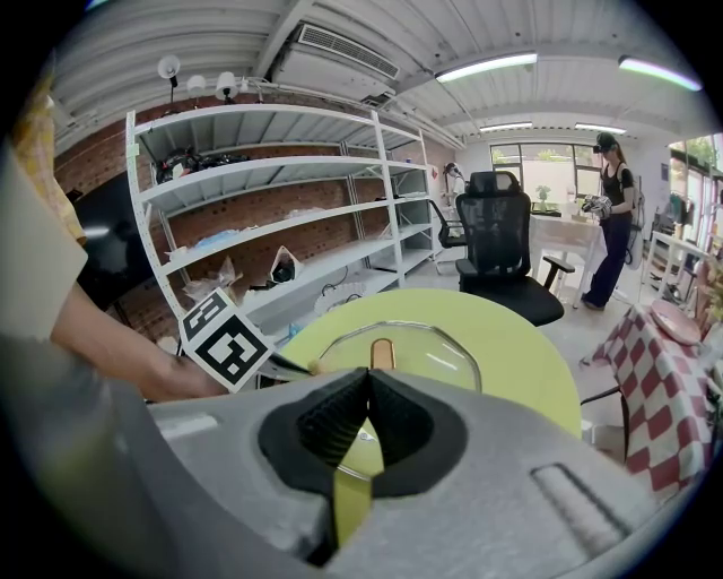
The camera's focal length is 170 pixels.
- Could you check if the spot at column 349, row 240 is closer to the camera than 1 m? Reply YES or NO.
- NO.
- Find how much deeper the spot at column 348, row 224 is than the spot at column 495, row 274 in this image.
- About 1.2 m further away.
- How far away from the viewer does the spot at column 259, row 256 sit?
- Around 1.5 m.
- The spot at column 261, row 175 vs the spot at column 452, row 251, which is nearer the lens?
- Should be the spot at column 261, row 175.
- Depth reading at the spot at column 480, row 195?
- Roughly 0.9 m from the viewpoint.
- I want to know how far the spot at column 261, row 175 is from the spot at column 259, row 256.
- 0.8 m or so.
